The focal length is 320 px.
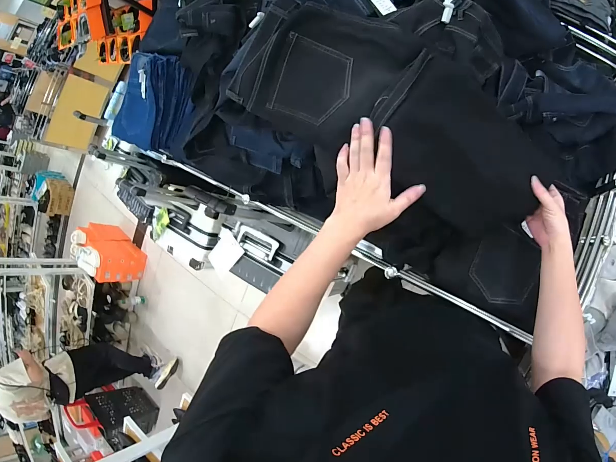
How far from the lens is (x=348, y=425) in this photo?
207 mm

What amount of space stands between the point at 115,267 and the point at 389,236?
6.515ft

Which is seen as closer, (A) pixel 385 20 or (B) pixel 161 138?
(A) pixel 385 20

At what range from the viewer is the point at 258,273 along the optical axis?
1.031 meters

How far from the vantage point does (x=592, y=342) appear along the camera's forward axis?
451mm

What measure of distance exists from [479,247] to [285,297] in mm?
404

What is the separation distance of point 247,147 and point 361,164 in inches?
16.19

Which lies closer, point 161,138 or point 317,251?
point 317,251

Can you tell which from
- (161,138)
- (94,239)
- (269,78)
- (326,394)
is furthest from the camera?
(94,239)

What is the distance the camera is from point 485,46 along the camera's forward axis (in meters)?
0.435

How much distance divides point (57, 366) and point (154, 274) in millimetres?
1023

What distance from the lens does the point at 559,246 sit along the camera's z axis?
1.283 ft

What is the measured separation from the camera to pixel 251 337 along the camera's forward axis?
1.280 ft

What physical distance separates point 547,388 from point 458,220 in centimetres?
35.2

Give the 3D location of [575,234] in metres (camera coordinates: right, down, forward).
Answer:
(0.559, -0.002, 0.482)

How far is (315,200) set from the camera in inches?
30.08

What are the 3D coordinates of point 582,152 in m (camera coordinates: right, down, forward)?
(0.590, -0.184, 0.472)

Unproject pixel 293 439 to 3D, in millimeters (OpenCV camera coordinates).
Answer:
(-13, 151, 192)

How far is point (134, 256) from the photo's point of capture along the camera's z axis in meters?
2.074

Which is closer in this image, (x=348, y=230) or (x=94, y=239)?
(x=348, y=230)

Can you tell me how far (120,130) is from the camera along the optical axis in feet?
3.142

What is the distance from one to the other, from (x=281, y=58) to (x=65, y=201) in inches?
144.36

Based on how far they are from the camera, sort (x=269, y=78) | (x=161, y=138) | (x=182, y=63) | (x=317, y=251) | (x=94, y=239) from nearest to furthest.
(x=317, y=251) < (x=269, y=78) < (x=182, y=63) < (x=161, y=138) < (x=94, y=239)
